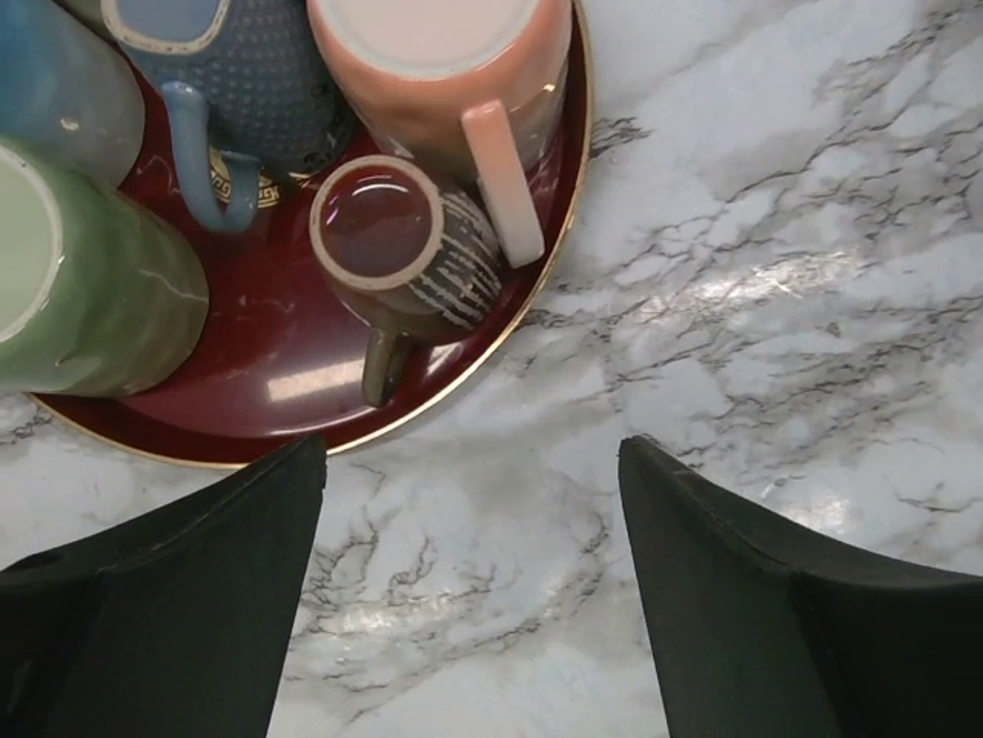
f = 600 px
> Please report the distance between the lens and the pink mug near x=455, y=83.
roughly 18.0 cm
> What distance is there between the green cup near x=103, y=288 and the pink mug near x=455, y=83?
roughly 13.4 cm
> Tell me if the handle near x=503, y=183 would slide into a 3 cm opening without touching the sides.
yep
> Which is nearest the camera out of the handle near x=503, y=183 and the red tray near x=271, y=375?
the handle
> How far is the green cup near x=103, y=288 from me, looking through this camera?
roughly 19.9 cm
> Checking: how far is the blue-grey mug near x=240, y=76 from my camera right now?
roughly 19.8 cm
